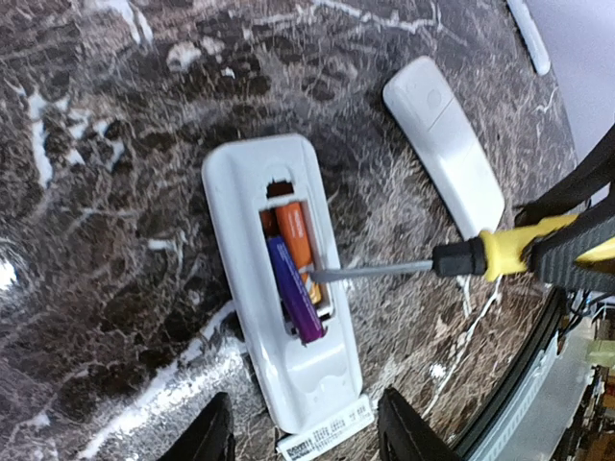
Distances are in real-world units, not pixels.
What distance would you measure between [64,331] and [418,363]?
0.657 feet

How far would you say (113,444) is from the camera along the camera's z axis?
106 millimetres

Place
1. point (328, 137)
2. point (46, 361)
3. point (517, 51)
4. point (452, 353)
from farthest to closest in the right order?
point (517, 51) > point (452, 353) > point (328, 137) > point (46, 361)

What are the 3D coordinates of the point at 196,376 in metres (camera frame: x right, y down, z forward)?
(-0.044, 0.062, 0.127)

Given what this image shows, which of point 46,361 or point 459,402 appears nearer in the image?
point 46,361

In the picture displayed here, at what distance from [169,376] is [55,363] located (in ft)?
0.160

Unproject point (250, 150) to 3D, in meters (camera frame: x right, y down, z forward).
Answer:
(-0.019, -0.031, 0.122)

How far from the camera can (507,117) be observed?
0.900ft

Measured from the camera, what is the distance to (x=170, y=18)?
12.0cm

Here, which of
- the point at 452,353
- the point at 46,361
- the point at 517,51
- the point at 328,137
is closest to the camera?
the point at 46,361

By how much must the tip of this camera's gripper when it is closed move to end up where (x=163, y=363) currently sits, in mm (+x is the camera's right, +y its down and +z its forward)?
(-58, 0, 28)

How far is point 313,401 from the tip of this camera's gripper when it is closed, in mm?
46

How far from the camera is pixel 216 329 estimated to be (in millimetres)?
133

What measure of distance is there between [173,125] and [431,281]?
6.93 inches

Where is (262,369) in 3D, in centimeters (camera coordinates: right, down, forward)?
(-1.4, 5.4, 12.3)

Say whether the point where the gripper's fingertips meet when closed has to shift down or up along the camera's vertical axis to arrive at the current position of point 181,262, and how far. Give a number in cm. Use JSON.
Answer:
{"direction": "up", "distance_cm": 4.2}

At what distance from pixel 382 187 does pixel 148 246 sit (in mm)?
125

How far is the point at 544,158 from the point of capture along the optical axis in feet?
1.086

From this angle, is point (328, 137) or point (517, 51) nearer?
point (328, 137)

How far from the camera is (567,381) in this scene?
0.438 metres

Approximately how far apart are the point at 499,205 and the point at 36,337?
11.33 inches

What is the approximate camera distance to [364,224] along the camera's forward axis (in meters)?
0.173

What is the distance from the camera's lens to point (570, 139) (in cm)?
42.3

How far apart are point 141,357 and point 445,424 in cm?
23.5

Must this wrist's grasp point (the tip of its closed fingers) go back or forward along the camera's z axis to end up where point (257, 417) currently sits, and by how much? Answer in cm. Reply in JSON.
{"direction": "forward", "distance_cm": 4.8}

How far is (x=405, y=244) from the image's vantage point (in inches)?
7.41

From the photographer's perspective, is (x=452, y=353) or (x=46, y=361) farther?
(x=452, y=353)
